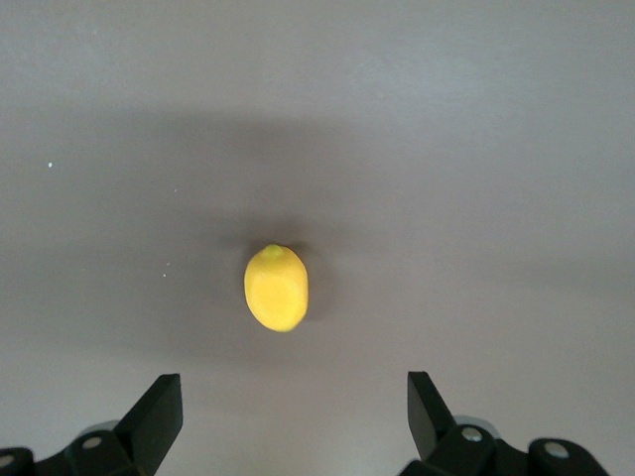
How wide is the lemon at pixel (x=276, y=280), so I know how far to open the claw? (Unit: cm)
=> 5.9 cm.
